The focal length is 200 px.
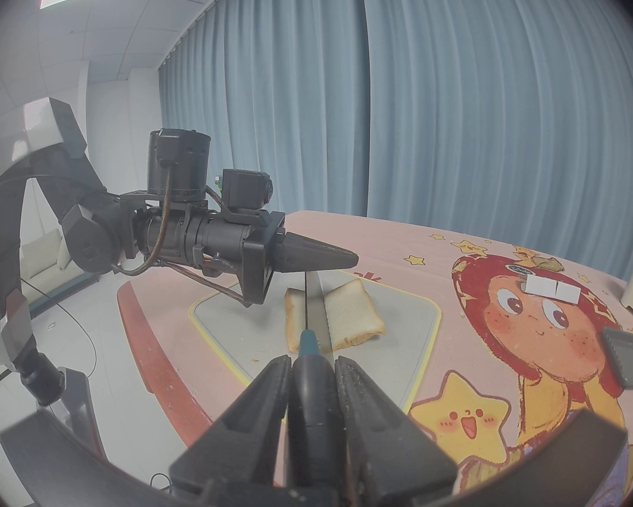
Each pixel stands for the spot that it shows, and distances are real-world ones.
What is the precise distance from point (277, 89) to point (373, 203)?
39.11 inches

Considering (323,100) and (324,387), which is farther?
(323,100)

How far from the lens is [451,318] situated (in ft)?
0.621

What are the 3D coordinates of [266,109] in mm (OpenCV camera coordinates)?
(-349, -1026, 1181)

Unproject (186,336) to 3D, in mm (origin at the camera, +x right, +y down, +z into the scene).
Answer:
(-142, 91, 180)

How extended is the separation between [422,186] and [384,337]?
0.940 metres

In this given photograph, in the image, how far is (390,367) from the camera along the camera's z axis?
5.64 inches

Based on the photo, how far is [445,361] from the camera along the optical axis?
0.469ft

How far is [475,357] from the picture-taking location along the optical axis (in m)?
0.140

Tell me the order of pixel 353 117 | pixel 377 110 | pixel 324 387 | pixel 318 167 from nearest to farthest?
pixel 324 387
pixel 377 110
pixel 353 117
pixel 318 167

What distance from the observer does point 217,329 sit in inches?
7.49

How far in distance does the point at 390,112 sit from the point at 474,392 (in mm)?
1091

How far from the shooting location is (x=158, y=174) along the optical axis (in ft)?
0.416

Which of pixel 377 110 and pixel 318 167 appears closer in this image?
pixel 377 110

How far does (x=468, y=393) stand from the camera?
11.0cm

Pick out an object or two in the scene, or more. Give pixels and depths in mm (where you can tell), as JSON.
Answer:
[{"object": "knife", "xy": [315, 311]}, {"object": "bread", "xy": [349, 317], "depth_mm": 180}]

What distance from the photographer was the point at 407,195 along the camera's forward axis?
91.7 cm

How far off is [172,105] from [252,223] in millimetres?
3152
